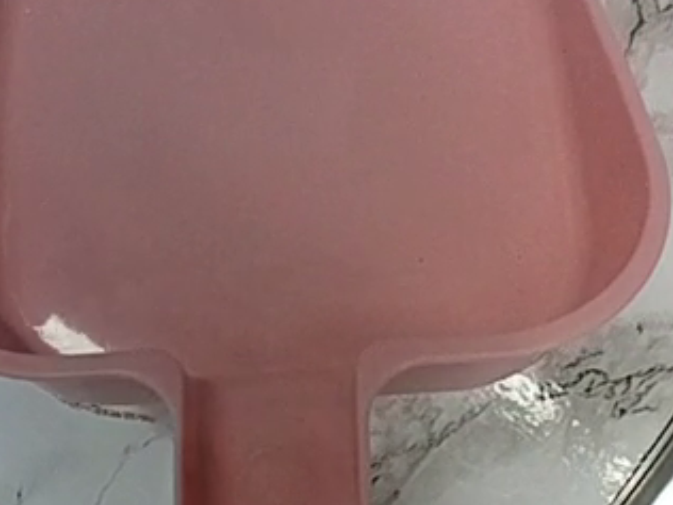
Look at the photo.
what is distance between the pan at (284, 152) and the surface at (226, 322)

1.5 inches.

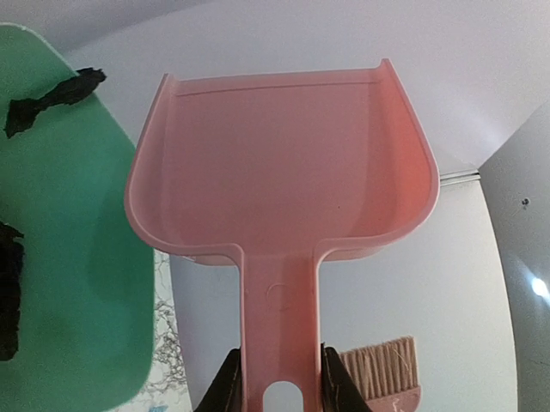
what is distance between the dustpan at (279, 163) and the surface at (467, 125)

21.8 inches.

